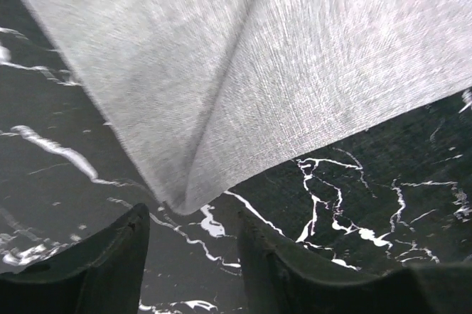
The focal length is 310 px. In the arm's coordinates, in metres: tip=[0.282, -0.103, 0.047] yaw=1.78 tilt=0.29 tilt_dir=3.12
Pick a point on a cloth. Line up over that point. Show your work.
Cloth: pixel (232, 83)
Going straight down, the gripper lands at: (189, 186)
Gap right in the picture: about 0.020 m
Gap up in the picture: about 0.054 m
Picture right, in the arm's axes = (cos(yaw), sin(yaw)) = (cos(1.78), sin(1.78)) = (-0.208, 0.978)
Picture up, in the arm's axes = (-sin(yaw), cos(yaw)) = (-0.978, -0.208)
Move = gap right * picture right + gap up * picture up = 0.020 * (-0.208, 0.978) + 0.054 * (-0.978, -0.208) = (-0.057, 0.008) m
Target = tip + move = (0.282, -0.103) + (-0.057, 0.008) = (0.225, -0.095) m
Distance to move = sqrt((-0.057)^2 + 0.008^2) = 0.058 m
Lined up before moving (within 0.02 m)? 0.058 >= 0.02, so no
